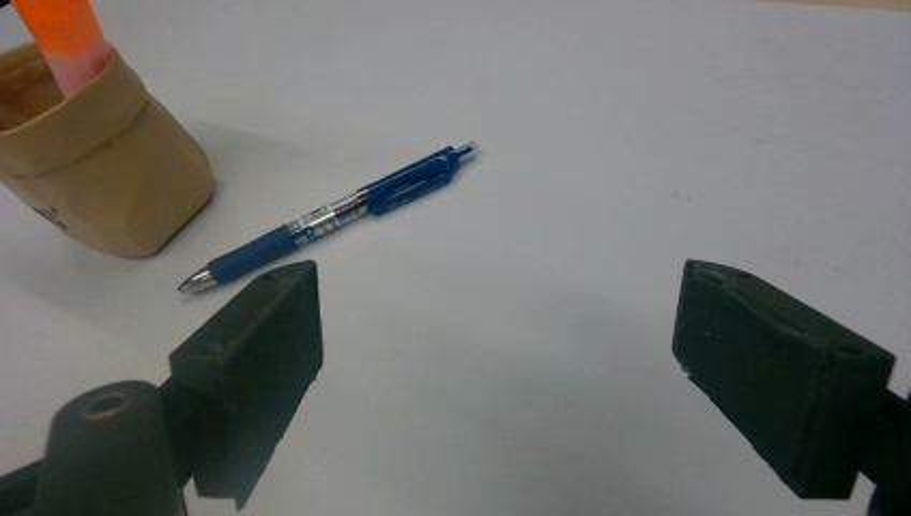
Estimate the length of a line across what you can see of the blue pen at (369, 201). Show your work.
Actual span ≈ 14.7 cm
Endpoints: (179, 292), (473, 153)
Apparent span = sqrt((473 - 179)^2 + (292 - 153)^2) = 325 px
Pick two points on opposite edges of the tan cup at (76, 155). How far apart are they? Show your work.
Actual span ≈ 6.9 cm
Endpoints: (27, 205), (144, 88)
Apparent span = sqrt((144 - 27)^2 + (205 - 88)^2) = 165 px
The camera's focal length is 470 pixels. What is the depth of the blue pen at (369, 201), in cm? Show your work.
Depth = focal length * actual span / apparent span = 470 * 14.7 / 325 = 21.3 cm
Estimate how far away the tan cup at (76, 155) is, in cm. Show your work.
Depth = focal length * actual span / apparent span = 470 * 6.9 / 165 = 19.7 cm
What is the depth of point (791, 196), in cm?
19.0
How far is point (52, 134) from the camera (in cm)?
17.1
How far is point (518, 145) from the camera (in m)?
0.23
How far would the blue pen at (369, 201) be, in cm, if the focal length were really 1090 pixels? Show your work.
Depth = focal length * actual span / apparent span = 1090 * 14.7 / 325 = 49.3 cm
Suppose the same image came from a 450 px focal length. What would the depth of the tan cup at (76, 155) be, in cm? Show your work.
Depth = focal length * actual span / apparent span = 450 * 6.9 / 165 = 18.8 cm
